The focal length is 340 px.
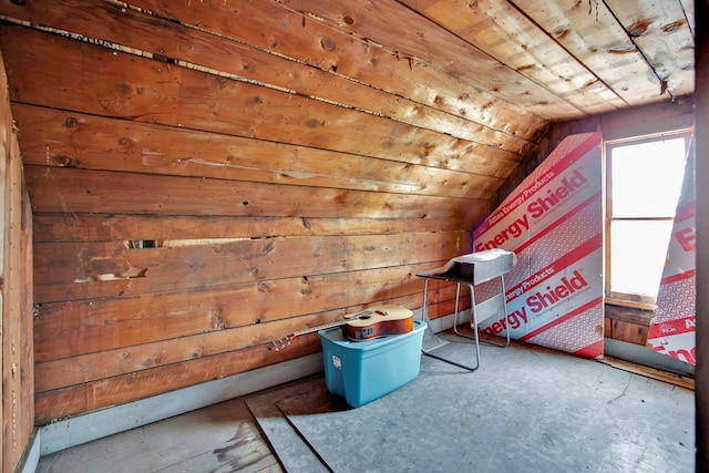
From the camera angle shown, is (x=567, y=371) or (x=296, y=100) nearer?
(x=296, y=100)

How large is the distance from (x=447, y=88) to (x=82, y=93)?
64.2 inches

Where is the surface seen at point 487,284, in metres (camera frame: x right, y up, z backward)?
(1.26, -0.45, -3.23)

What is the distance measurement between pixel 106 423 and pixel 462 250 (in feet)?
9.66

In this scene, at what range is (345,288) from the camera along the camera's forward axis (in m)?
2.50

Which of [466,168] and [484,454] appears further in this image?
[466,168]

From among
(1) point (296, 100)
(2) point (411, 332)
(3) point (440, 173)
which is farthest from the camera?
(3) point (440, 173)

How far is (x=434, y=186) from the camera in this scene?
262 centimetres

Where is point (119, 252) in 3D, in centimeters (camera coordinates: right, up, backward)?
(-115, -8, -166)

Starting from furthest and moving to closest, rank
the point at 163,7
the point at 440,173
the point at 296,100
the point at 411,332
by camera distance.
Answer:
the point at 440,173 > the point at 411,332 > the point at 296,100 > the point at 163,7

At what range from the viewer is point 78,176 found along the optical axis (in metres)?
1.44

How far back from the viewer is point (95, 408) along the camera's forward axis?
5.38 ft

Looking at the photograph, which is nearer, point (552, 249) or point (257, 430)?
point (257, 430)

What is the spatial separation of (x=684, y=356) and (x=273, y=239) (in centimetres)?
275

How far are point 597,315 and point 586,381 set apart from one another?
59 centimetres

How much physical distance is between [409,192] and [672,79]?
1.63 m

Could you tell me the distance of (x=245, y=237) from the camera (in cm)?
201

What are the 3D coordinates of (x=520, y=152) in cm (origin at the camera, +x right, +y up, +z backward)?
(138, 70, -284)

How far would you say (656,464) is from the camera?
4.88ft

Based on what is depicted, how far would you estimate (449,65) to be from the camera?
1686 millimetres

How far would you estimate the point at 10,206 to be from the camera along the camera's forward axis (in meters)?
1.19

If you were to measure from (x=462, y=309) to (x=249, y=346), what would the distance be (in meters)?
2.18

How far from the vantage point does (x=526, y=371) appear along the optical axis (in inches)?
94.3
